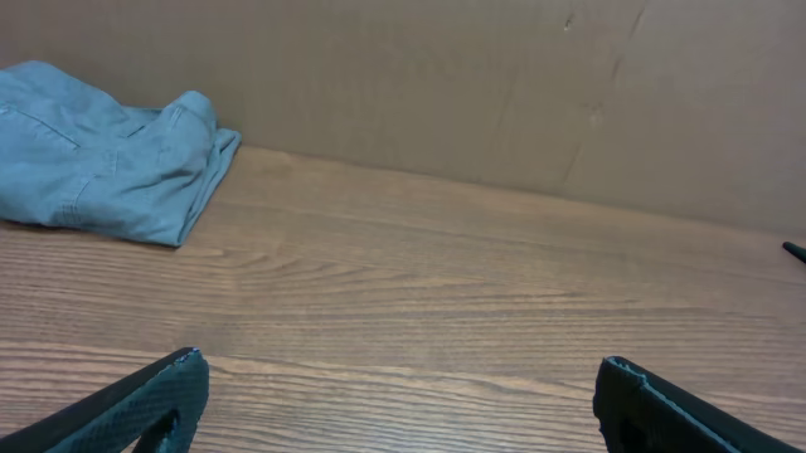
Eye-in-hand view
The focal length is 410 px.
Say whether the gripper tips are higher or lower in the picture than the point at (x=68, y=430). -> Higher.
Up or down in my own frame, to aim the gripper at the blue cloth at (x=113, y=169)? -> Down.
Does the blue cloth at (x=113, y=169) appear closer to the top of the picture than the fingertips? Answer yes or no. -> Yes.
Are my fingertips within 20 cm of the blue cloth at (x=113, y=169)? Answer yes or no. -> No.
